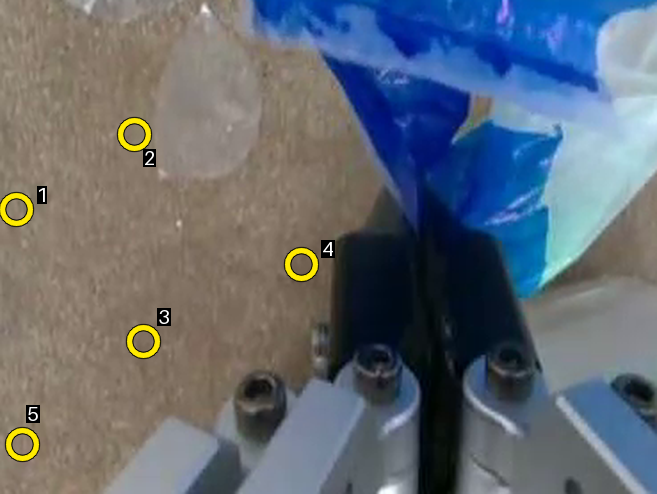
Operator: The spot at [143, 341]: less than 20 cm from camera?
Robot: Nope
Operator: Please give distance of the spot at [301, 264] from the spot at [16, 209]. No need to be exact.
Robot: Around 18 cm.
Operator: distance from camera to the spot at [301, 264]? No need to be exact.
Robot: The depth is 41 cm.
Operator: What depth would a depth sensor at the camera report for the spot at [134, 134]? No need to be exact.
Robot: That's 36 cm.
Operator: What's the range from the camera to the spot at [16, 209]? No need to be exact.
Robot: The spot at [16, 209] sits about 35 cm away.
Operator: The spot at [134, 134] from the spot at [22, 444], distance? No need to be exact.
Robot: Straight line: 16 cm.
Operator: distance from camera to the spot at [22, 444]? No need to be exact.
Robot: 36 cm, roughly.
